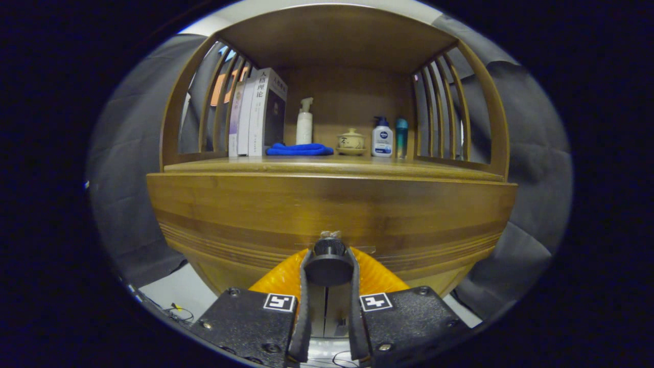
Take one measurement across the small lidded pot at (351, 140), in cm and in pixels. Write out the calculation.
Physical span: about 7.4 cm
Edge pixels: (337, 141), (365, 141)
Apparent span = 365 - 337 = 28 px
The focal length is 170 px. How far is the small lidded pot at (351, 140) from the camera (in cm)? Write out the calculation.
Depth = focal length * physical span / apparent span = 170 * 7.4 / 28 = 44.9 cm
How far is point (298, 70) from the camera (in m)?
0.429
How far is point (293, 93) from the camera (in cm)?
45.5
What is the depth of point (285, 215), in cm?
14.5
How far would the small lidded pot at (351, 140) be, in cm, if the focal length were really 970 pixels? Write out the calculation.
Depth = focal length * physical span / apparent span = 970 * 7.4 / 28 = 256.4 cm
